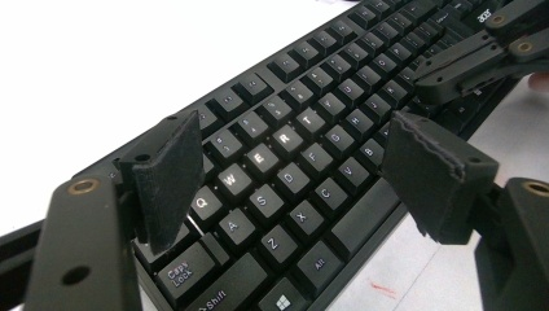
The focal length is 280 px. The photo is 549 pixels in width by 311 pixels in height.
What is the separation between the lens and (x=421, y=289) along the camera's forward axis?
0.147 meters

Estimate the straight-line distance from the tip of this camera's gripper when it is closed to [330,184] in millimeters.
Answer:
51

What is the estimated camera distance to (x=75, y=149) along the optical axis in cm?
16.2

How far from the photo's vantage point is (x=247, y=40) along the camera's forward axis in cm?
21.9

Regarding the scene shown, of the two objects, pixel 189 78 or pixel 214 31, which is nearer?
pixel 189 78

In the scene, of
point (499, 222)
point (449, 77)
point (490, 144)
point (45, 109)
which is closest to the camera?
point (499, 222)

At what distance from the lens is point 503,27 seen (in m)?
0.147

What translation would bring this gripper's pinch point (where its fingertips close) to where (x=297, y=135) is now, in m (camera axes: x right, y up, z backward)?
(0.008, 0.007, -0.051)

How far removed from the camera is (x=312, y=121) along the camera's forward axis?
164 millimetres

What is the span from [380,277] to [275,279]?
5.9cm

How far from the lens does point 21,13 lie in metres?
0.206

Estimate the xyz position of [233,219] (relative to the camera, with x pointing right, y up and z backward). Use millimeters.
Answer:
(-20, -30, -134)

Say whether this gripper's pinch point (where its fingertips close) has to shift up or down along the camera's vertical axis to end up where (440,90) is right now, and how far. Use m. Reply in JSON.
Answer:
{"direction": "up", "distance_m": 0.031}

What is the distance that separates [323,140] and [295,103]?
0.029 metres

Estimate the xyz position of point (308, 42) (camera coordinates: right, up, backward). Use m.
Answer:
(0.024, 0.080, -0.198)

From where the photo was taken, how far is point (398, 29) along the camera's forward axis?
8.34 inches

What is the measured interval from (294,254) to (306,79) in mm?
108

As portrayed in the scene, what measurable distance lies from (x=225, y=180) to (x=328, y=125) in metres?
0.070

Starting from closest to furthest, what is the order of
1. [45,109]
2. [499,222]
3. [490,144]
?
1. [499,222]
2. [45,109]
3. [490,144]

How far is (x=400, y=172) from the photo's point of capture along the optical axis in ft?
0.331

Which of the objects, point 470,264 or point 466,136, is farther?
point 466,136

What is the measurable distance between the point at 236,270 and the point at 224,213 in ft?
0.090

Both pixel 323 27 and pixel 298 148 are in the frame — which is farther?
pixel 323 27

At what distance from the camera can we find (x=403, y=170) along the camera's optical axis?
3.92 inches

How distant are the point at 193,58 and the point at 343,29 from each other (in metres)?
0.111

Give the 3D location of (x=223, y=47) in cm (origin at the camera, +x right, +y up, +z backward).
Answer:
(-3.9, 8.2, -21.3)

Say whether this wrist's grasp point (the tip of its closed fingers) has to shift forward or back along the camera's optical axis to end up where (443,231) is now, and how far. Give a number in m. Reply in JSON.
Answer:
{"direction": "back", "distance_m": 0.027}
